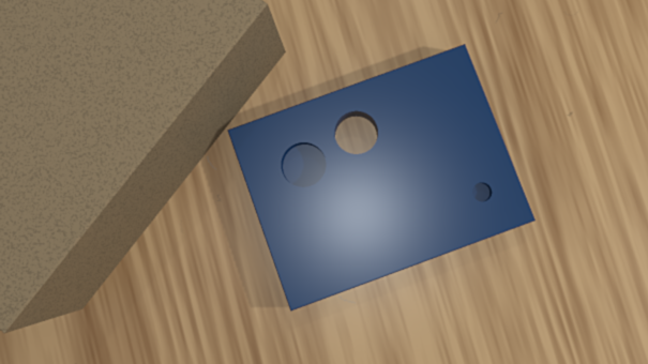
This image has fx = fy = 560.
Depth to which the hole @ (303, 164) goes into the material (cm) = 0.7
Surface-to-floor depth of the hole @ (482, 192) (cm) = 0.4
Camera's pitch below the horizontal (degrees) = 85
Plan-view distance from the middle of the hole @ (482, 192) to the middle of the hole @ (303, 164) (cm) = 8.2
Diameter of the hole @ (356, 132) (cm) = 2.0
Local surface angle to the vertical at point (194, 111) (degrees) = 0
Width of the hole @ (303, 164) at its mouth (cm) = 2.1
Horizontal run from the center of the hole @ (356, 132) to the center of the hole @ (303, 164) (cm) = 2.8
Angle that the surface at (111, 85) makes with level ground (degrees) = 0
